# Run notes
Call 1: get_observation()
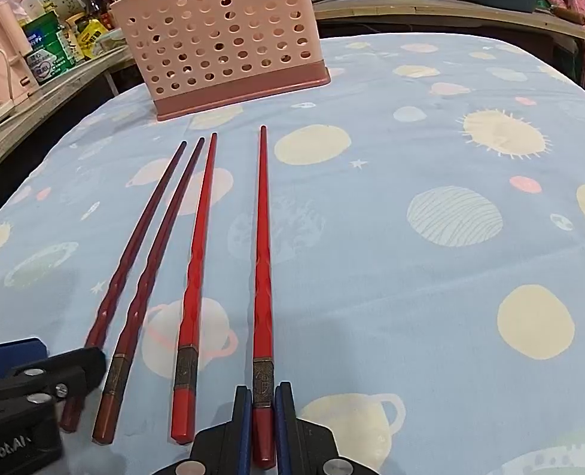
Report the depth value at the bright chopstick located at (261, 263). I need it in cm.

roughly 17.1 centimeters

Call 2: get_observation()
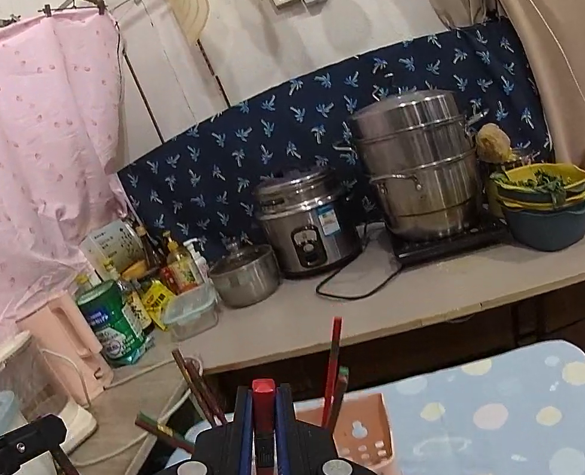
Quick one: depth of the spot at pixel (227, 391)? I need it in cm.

roughly 85.9 centimeters

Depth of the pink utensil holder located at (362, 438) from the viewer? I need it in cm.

roughly 33.6 centimeters

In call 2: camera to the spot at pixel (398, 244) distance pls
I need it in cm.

roughly 86.9 centimeters

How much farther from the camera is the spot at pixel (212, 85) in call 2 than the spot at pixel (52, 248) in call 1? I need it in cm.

99.5 centimeters

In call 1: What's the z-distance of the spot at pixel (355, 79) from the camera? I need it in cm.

roughly 34.0 centimeters

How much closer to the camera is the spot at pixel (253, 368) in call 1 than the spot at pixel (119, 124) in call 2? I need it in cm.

115.6 centimeters

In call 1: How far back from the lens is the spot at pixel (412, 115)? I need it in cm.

roughly 26.2 centimeters

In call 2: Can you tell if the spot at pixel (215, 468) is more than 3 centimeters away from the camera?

yep

